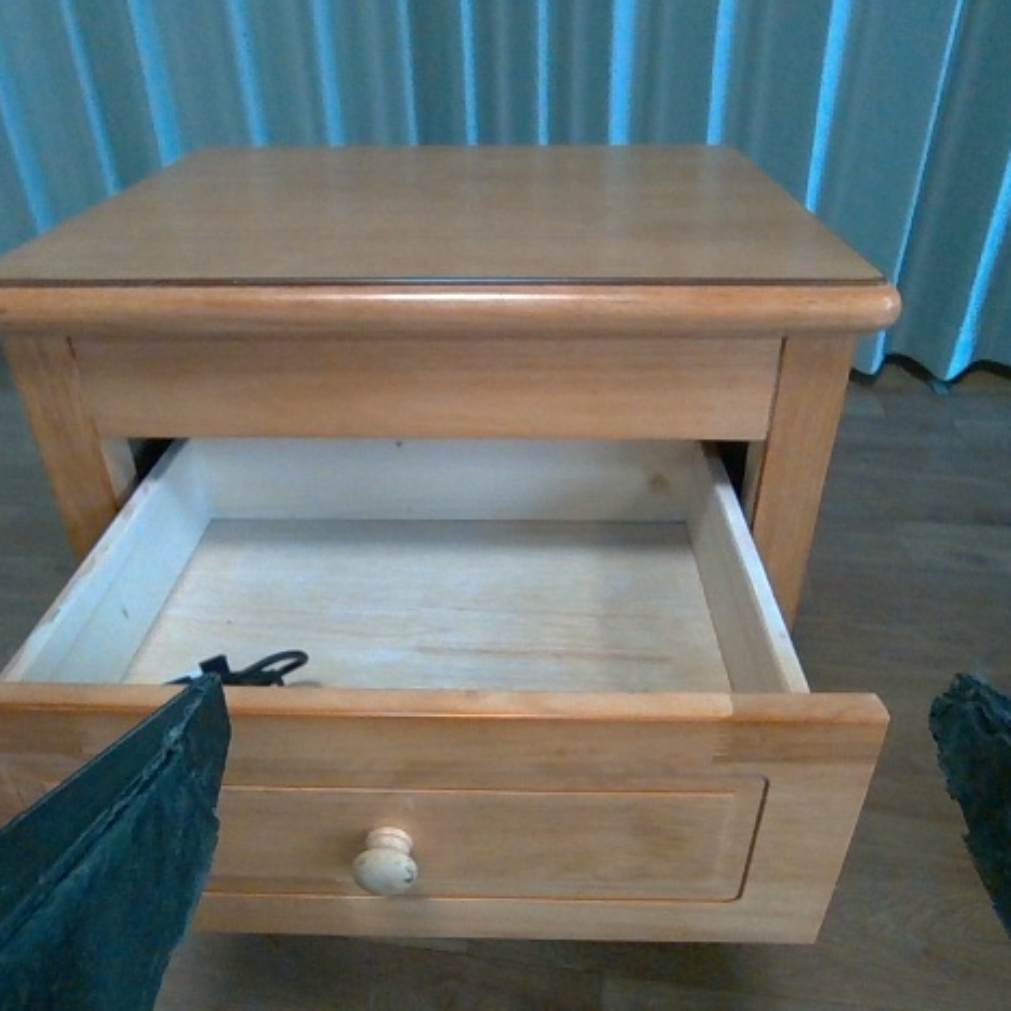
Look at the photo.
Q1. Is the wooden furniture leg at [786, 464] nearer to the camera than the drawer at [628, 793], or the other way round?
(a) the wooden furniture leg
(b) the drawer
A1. (b)

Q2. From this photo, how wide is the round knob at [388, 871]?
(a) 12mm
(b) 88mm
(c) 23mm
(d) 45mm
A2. (c)

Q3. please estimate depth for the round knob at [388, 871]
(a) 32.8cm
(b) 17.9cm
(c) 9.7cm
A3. (a)

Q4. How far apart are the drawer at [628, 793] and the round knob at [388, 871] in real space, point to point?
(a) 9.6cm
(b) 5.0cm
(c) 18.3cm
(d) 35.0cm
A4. (a)

